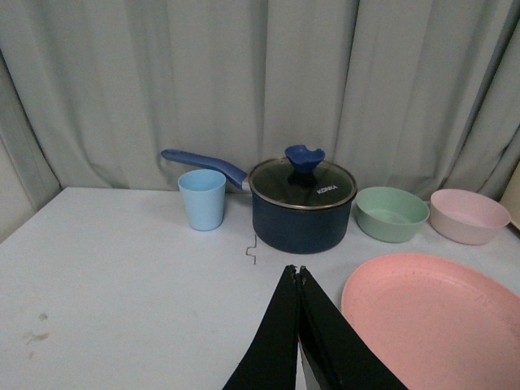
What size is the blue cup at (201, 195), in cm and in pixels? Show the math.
Physical size ≈ 10.4 cm
Opposite edges: (201, 169), (201, 230)
Apparent size = 230 - 169 = 61 px
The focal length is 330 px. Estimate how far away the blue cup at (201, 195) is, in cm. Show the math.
Distance = focal length * physical size / apparent size = 330 * 10.4 / 61 = 56.3 cm
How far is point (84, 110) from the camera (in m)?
0.560
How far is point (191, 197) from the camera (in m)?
0.503
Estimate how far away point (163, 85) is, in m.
0.529
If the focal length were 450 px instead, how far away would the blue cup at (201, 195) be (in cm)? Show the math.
Distance = focal length * physical size / apparent size = 450 * 10.4 / 61 = 76.7 cm
